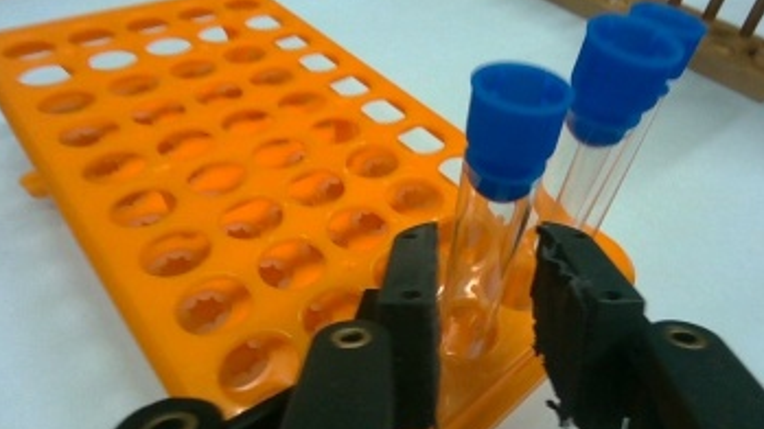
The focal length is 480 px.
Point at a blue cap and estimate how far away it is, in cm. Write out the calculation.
Location: (519, 97)
Edge pixels: (510, 199), (524, 64)
Size in the image = sqrt((524 - 510)^2 + (199 - 64)^2) = 136 px
Real size: about 1.9 cm
Distance from the camera = focal length * real size / size in the image = 480 * 1.9 / 136 = 6.7 cm
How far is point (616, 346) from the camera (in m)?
0.07
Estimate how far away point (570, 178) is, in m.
0.10
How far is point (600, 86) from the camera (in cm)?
8.0
